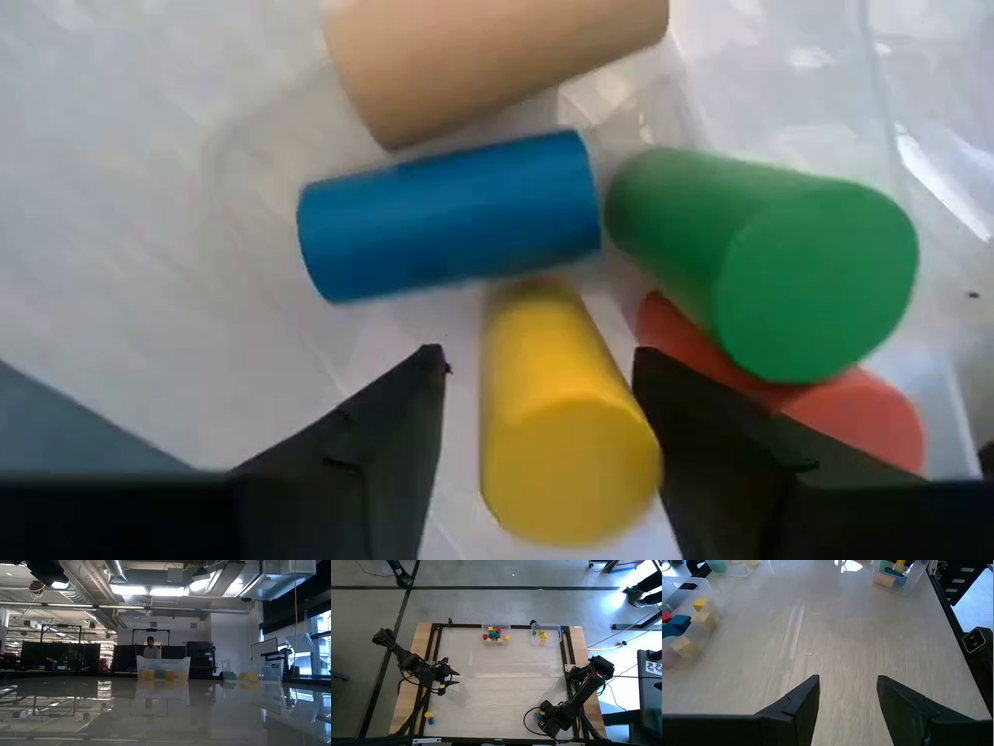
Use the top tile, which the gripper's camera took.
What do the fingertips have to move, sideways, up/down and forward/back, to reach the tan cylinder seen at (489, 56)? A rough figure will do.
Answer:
left: 12 mm; up: 61 mm; forward: 7 mm
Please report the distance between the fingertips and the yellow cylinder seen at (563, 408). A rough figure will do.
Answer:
about 36 mm
